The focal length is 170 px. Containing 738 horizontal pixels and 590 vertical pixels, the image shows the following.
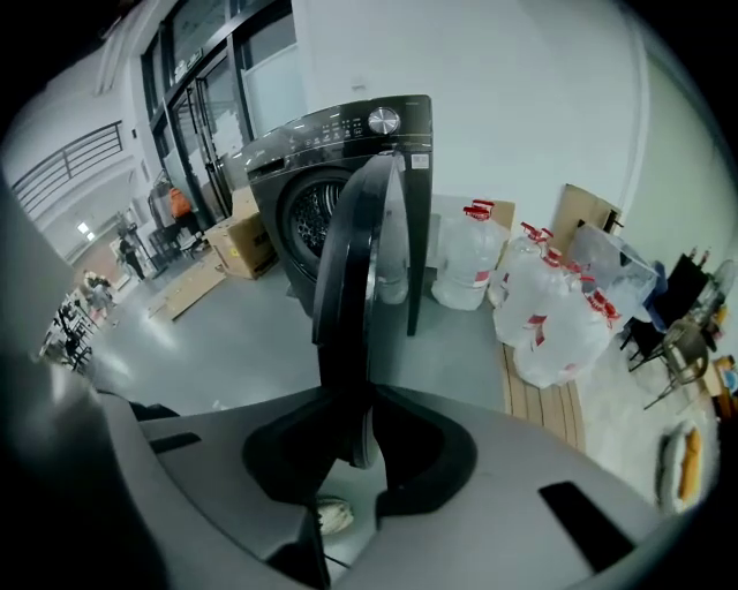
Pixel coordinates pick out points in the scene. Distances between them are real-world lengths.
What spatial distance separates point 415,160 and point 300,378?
0.871 m

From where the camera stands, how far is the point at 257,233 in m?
1.240

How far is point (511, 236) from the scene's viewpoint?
3.119 feet

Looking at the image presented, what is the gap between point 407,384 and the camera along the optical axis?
0.656 meters

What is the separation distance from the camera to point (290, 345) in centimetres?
84.9

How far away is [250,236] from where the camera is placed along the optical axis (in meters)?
1.192

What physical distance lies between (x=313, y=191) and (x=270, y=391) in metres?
0.818

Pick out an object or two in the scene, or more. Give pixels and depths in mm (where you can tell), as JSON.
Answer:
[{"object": "slatted wooden platform", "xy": [542, 403]}, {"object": "grey floor", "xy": [219, 335], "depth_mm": 933}]

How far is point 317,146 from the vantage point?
33.7 centimetres

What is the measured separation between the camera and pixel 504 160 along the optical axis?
2.247ft

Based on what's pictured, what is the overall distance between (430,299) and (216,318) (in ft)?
4.807

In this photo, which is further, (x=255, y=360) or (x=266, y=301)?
(x=266, y=301)

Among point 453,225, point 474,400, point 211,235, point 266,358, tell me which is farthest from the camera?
point 211,235

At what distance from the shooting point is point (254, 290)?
1.228 meters

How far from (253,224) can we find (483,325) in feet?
5.595

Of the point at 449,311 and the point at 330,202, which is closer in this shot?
the point at 330,202

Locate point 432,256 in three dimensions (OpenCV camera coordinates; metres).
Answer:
(0.454, -0.283, 1.094)

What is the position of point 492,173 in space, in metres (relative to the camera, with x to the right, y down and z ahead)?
(0.761, -0.746, 0.761)
